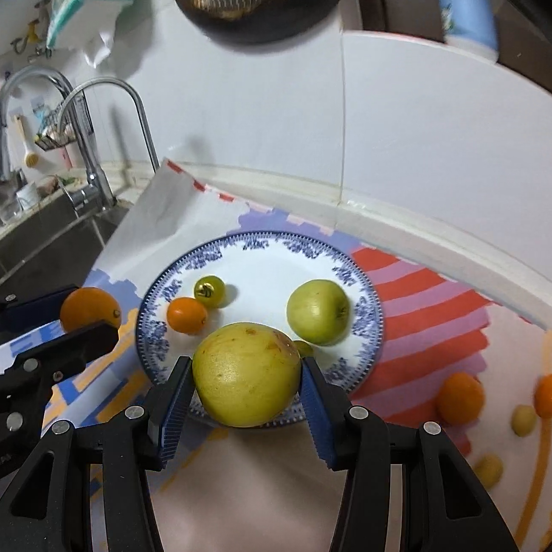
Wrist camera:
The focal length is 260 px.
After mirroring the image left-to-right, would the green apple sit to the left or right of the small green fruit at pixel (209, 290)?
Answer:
left
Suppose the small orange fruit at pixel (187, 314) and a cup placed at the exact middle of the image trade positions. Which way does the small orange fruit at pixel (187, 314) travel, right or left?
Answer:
right
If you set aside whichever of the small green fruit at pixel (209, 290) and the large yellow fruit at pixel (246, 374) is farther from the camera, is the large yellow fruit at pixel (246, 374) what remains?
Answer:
yes
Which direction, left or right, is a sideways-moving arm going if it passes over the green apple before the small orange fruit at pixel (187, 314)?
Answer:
left
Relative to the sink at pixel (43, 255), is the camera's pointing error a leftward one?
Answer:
no
